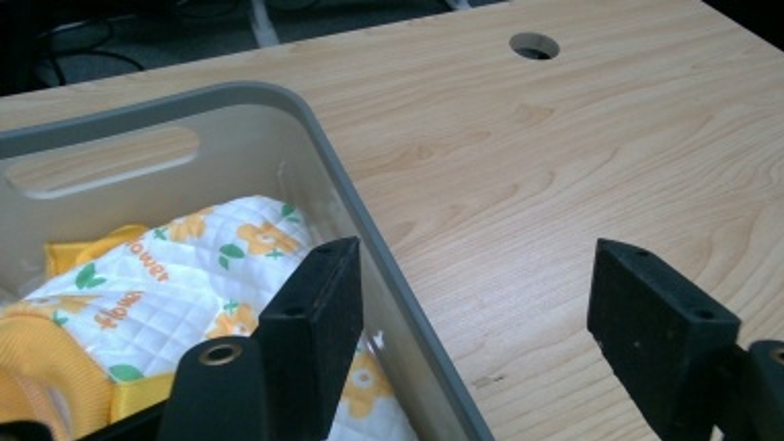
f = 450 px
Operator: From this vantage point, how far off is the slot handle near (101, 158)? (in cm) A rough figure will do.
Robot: 22 centimeters
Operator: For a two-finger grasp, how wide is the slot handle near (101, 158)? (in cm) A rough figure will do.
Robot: 2 centimeters
